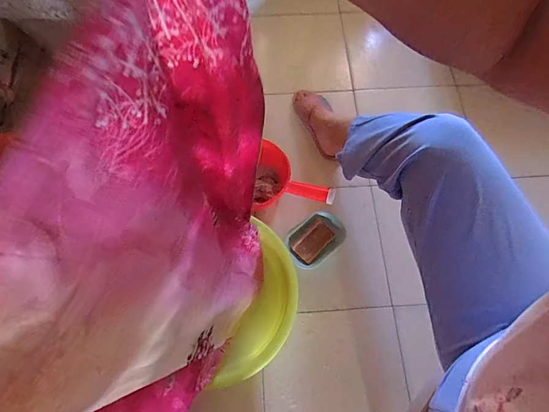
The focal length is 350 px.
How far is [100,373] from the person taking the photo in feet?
0.811

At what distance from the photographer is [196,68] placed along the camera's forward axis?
28.9 centimetres

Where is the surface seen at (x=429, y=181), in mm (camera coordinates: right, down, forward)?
(230, -36, 520)

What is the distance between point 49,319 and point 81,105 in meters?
0.119

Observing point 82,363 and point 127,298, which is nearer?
point 82,363

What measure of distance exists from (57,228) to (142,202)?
70 millimetres

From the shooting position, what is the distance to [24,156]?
0.494 feet

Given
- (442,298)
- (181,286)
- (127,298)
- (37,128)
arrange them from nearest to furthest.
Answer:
(37,128), (127,298), (181,286), (442,298)

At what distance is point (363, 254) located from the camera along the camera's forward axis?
810mm

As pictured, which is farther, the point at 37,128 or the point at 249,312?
the point at 249,312

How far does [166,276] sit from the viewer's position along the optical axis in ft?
1.029

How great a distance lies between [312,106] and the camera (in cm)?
85.5

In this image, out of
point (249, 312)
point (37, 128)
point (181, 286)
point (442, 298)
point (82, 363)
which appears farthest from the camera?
point (249, 312)

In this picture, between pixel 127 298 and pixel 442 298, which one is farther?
pixel 442 298

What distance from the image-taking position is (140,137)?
0.772 feet

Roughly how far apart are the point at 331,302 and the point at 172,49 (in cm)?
65.2

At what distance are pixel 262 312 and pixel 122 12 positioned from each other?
2.025 ft

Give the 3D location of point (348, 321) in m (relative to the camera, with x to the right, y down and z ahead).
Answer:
(0.166, 0.257, 0.776)

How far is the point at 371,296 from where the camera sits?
0.790 m

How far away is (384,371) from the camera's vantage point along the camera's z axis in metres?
0.734

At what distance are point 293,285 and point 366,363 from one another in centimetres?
23.1

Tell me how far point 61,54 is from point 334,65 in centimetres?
93.3

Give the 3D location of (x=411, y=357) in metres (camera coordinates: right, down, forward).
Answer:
(0.291, 0.322, 0.741)
